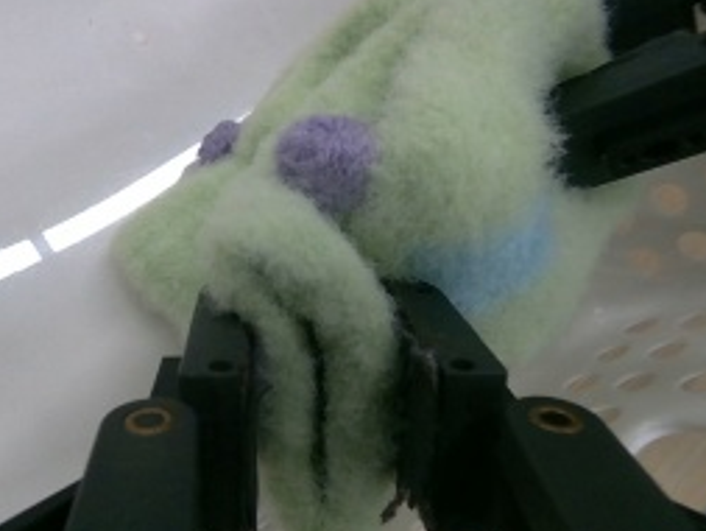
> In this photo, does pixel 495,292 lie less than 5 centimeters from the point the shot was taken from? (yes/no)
no
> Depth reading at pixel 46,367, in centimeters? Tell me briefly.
12.5 centimeters, roughly.
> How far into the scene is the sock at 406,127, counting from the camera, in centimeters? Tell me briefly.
8.6 centimeters or so.
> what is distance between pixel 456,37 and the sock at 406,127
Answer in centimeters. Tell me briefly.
That's roughly 2.2 centimeters.
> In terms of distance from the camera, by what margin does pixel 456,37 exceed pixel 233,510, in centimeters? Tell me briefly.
Pixel 456,37 is farther by 2.8 centimeters.
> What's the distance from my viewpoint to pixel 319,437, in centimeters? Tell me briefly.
It's roughly 8.8 centimeters from the lens.
